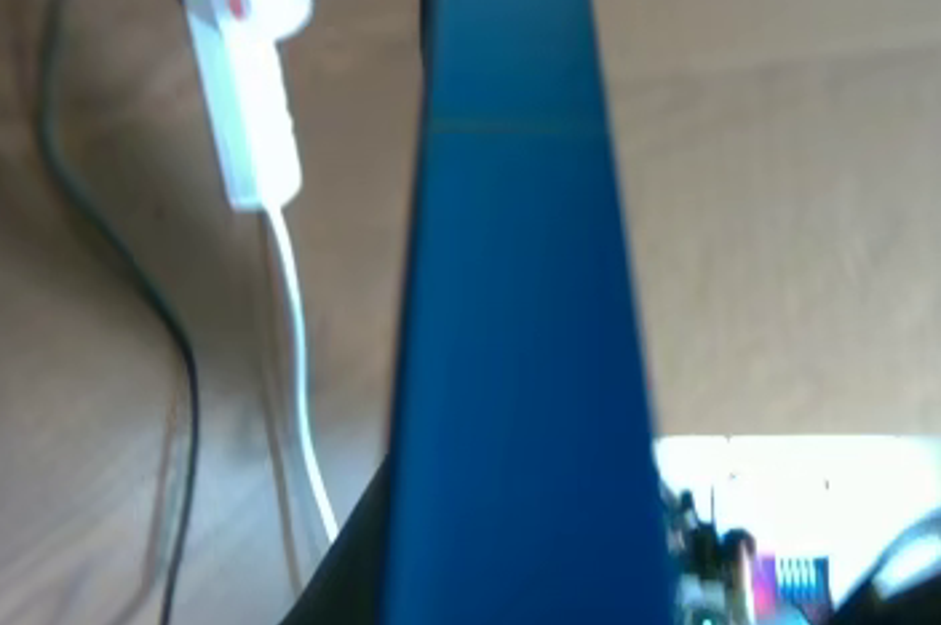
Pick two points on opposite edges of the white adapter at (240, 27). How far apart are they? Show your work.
Physical span ≈ 6.7 cm
Opposite edges: (193, 39), (307, 12)
Apparent span = √((307 − 193)² + (39 − 12)²) = 117 px
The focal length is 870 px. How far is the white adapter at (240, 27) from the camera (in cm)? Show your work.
Depth = focal length × physical span / apparent span = 870 × 6.7 / 117 = 49.8 cm
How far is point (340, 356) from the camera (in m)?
0.66
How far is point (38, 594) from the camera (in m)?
0.36
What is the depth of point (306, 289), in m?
0.61
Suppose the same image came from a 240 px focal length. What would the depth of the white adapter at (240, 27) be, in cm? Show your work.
Depth = focal length × physical span / apparent span = 240 × 6.7 / 117 = 13.7 cm
